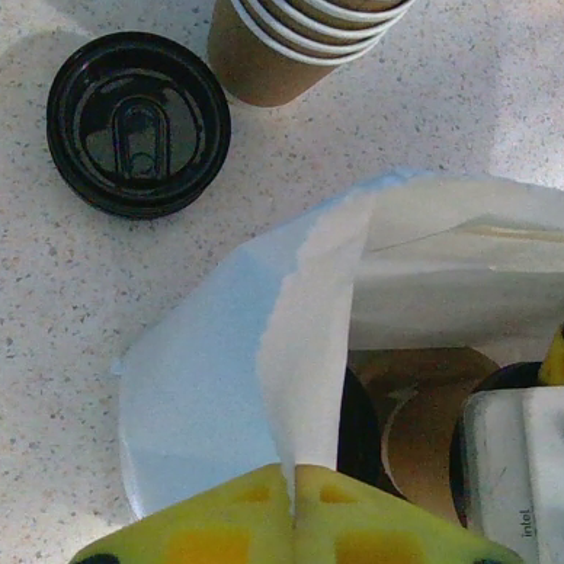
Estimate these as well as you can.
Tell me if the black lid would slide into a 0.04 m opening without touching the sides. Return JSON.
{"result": false}
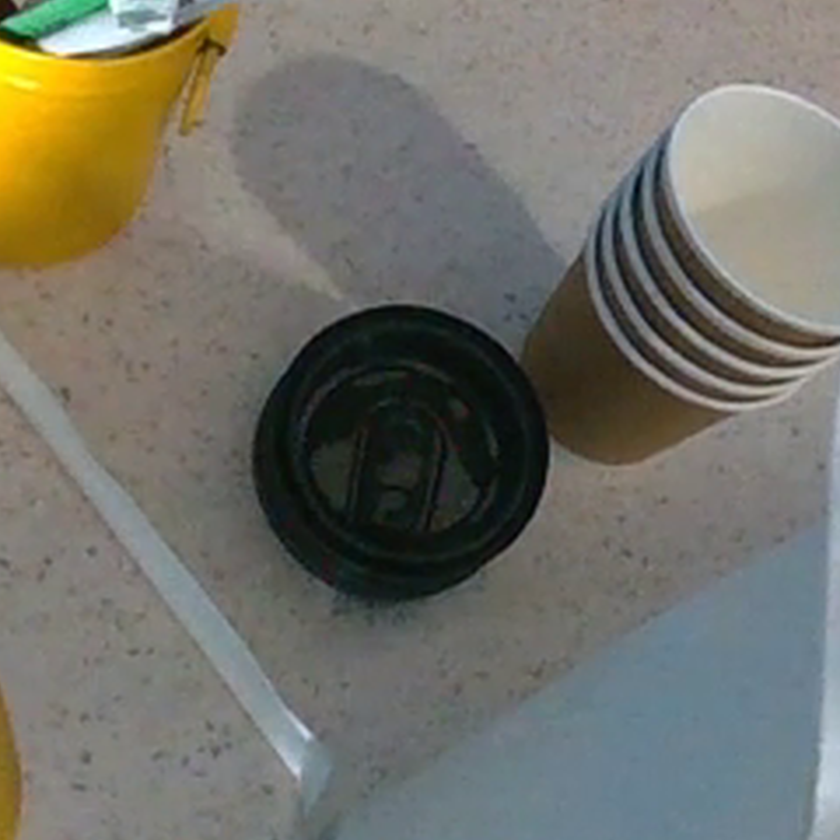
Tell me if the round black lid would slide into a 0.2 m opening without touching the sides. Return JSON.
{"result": true}
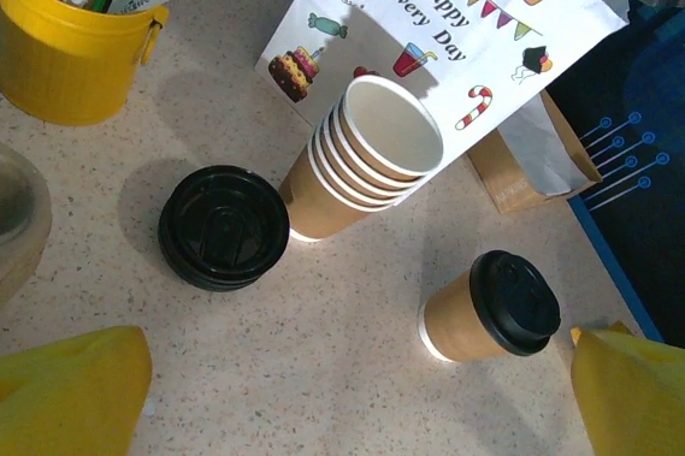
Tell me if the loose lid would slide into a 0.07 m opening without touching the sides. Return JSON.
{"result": false}
